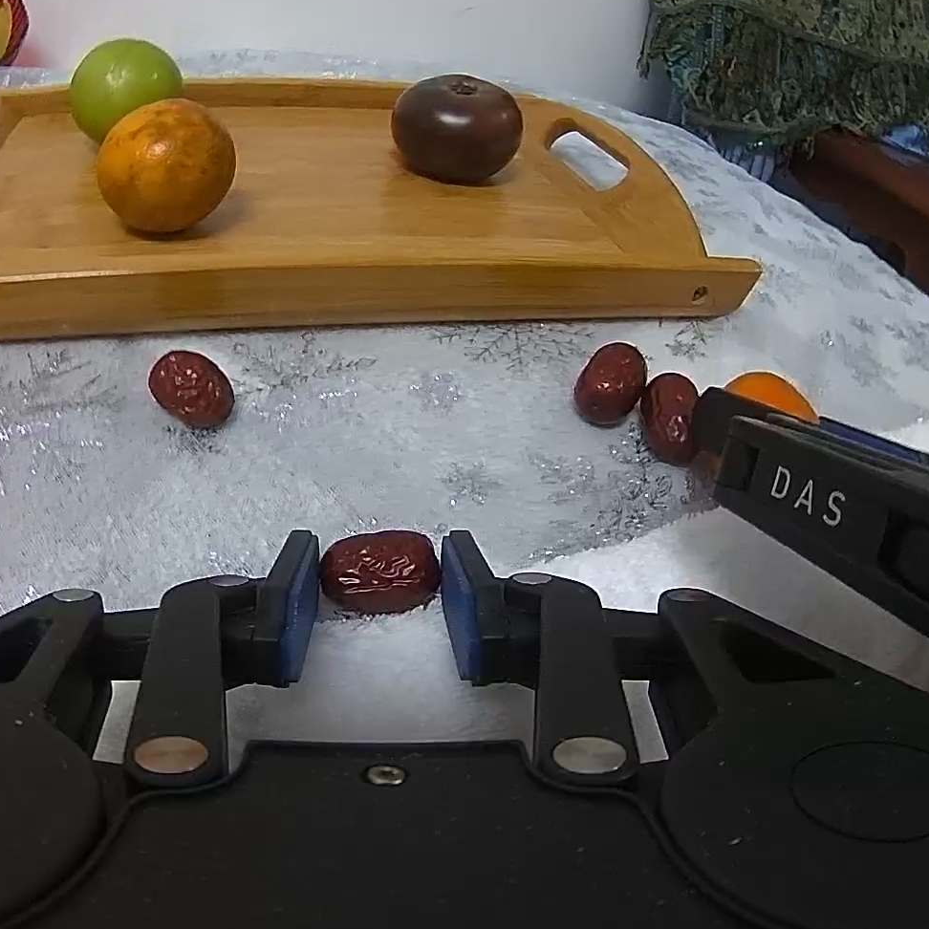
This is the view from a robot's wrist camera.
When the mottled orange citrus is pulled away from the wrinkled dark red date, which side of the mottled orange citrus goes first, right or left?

Left

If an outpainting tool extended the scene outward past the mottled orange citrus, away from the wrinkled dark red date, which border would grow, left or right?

Left

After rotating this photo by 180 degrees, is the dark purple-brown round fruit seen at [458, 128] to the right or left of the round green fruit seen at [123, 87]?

Left

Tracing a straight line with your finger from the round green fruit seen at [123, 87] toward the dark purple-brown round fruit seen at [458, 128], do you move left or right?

Right

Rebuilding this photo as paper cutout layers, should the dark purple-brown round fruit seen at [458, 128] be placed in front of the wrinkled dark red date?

No

